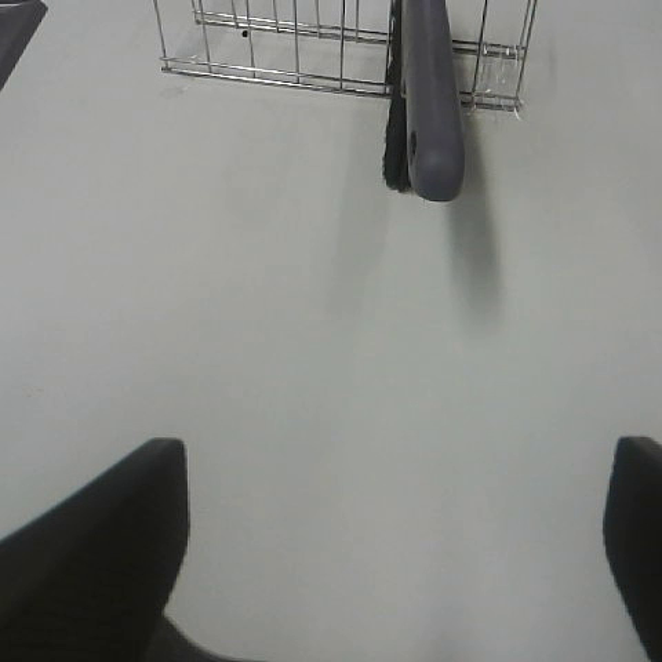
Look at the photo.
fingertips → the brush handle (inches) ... 8.8
